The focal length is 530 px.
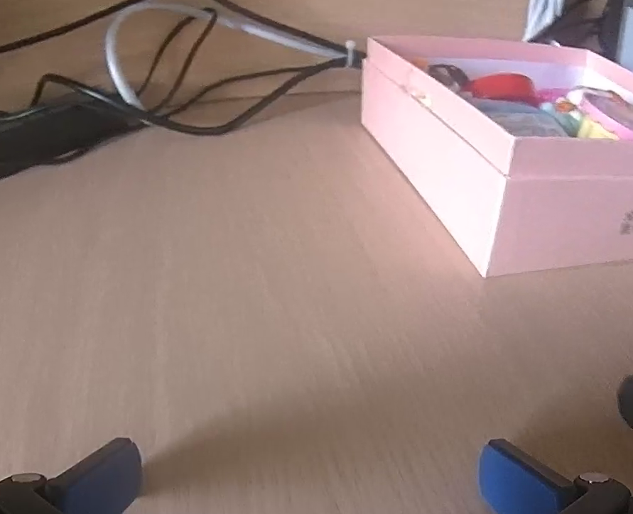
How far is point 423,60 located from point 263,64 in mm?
140

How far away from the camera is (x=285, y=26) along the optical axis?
37.7 centimetres

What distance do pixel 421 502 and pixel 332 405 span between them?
0.145 feet

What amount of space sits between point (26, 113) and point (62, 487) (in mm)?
327

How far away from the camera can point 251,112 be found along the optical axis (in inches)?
14.96

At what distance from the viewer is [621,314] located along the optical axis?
20.6 cm

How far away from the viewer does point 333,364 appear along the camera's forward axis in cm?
18.2

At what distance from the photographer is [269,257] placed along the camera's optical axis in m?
0.236

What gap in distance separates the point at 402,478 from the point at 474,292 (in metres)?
0.098

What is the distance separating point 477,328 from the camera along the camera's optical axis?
0.648ft

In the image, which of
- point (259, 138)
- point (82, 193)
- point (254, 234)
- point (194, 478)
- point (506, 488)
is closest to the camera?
point (506, 488)

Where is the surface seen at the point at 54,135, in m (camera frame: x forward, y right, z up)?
(0.335, -0.182, 0.090)

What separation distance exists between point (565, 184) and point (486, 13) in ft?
0.990

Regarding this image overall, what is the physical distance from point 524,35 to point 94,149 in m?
0.389

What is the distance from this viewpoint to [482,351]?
0.187 meters

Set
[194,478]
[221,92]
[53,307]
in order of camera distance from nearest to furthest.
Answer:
[194,478], [53,307], [221,92]

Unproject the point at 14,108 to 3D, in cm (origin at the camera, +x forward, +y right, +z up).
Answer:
(38.8, -25.4, 13.3)

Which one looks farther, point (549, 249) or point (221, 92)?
point (221, 92)

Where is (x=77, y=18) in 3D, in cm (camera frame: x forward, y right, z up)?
(36.4, -18.8, 19.6)

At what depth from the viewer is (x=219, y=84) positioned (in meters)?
0.422

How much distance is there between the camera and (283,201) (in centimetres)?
28.1

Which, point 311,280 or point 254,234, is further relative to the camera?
point 254,234

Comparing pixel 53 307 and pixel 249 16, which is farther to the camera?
pixel 249 16
